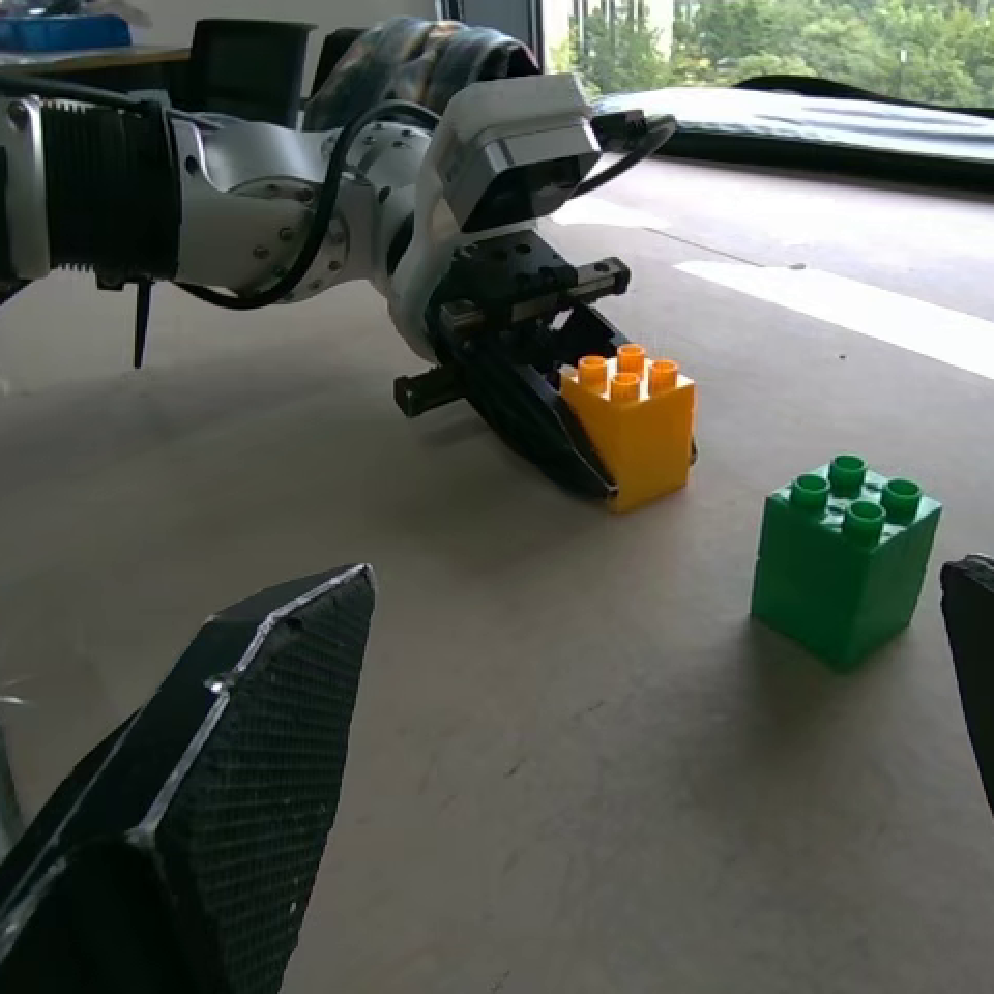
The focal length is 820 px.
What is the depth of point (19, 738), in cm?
19.7
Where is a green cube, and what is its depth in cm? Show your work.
Location: (848, 533)
Edge pixels: (813, 651), (865, 467)
Size in the image = √((865 − 813)² + (651 − 467)²) = 191 px
Physical size ≈ 4.8 cm
Depth = focal length × physical size ÷ size in the image = 820 × 4.8 ÷ 191 = 20.6 cm
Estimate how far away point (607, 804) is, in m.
0.17
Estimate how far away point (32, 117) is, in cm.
26.2
